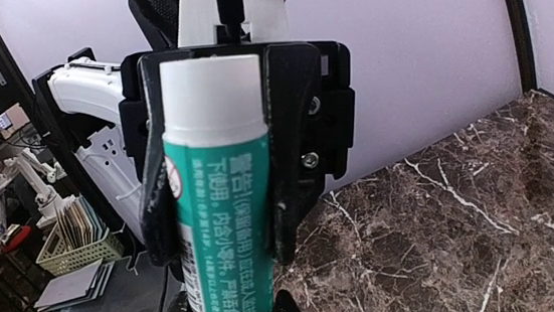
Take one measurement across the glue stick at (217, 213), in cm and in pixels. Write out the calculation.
Actual span ≈ 1.9 cm
Endpoints: (178, 218), (266, 209)
Span in the image = √((266 − 178)² + (218 − 209)²) = 88 px
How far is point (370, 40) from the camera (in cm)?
58.1
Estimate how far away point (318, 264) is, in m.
0.507
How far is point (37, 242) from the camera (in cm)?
248.7
